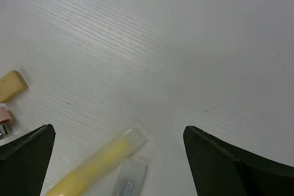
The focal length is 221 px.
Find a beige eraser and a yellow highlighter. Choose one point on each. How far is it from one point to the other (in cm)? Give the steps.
Beige eraser: pixel (8, 85), depth ≈ 22.9 cm
Yellow highlighter: pixel (94, 168), depth ≈ 21.6 cm
Offset across the image ≈ 12.3 cm
Depth offset = 22.9 - 21.6 = 1.3 cm
Straight-line distance = sqrt(offset across the image^2 + depth offset^2) = sqrt(12.3^2 + 1.3^2) = 12.4 cm
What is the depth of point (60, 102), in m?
0.23
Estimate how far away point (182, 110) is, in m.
0.22
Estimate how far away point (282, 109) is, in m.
0.21
